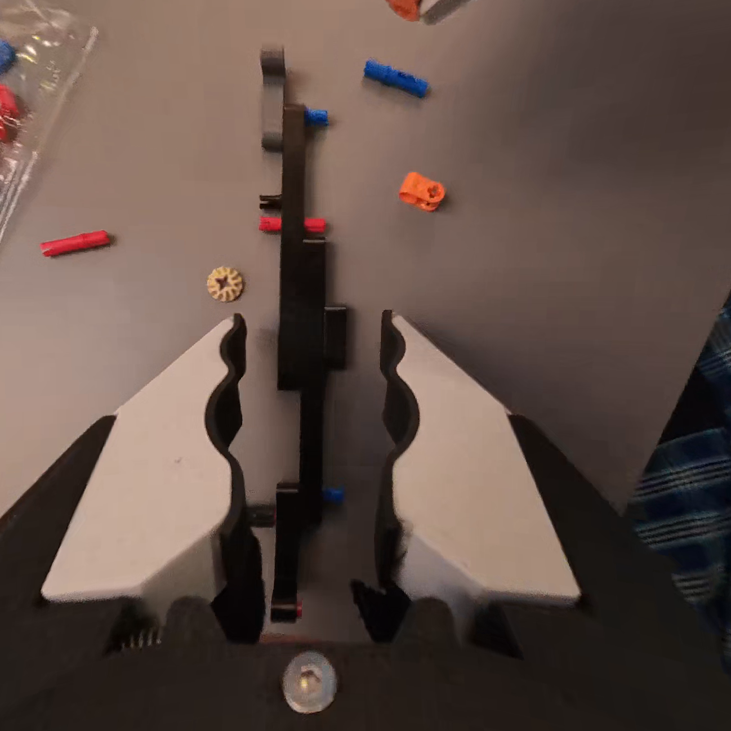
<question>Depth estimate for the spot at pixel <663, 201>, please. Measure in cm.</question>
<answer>18.5</answer>
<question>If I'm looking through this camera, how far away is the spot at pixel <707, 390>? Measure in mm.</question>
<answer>217</answer>
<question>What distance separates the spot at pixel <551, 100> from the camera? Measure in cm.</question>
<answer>18.1</answer>
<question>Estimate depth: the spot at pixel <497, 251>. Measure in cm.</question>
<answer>17.6</answer>
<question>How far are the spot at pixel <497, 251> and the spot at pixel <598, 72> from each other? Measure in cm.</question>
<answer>7.9</answer>
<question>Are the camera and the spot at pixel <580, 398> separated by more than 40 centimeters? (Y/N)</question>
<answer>N</answer>
